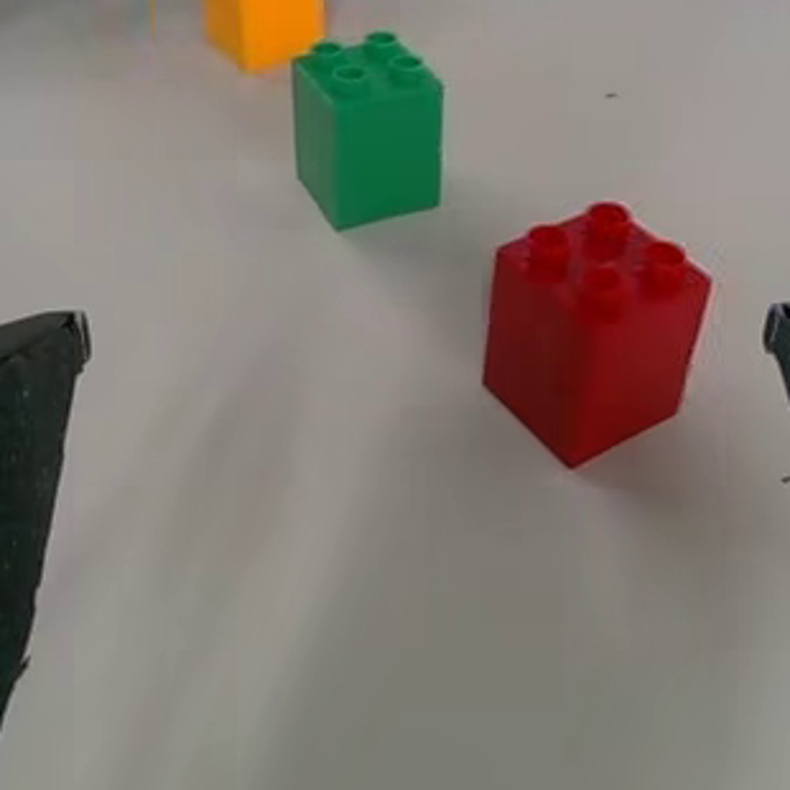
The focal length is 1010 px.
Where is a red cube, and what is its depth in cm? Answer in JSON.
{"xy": [595, 301], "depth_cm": 18.2}
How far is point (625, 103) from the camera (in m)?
0.321
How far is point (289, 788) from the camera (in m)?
0.151
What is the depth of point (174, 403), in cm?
21.6
